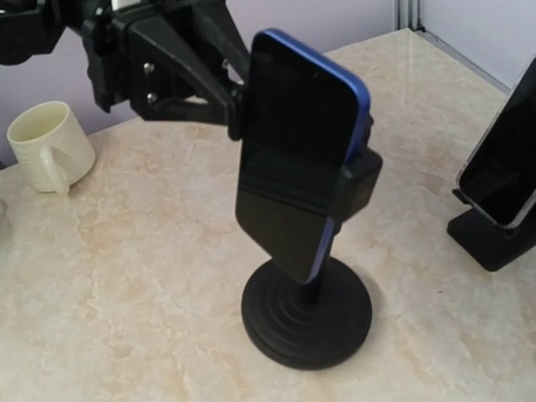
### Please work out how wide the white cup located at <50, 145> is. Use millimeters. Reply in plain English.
Width-wise, the white cup located at <50, 145> comes in at 92 millimeters.

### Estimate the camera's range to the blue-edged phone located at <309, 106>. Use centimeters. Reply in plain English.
The blue-edged phone located at <309, 106> is at a depth of 22.8 centimeters.

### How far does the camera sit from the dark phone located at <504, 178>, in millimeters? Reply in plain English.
Seen from the camera, the dark phone located at <504, 178> lies at a depth of 405 millimeters.

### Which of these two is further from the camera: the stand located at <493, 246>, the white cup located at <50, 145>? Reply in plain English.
Between the white cup located at <50, 145> and the stand located at <493, 246>, the one that lies farther from the camera is the white cup.

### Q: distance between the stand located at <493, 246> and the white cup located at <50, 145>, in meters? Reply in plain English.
The Euclidean distance from the stand located at <493, 246> to the white cup located at <50, 145> measures 0.514 meters.

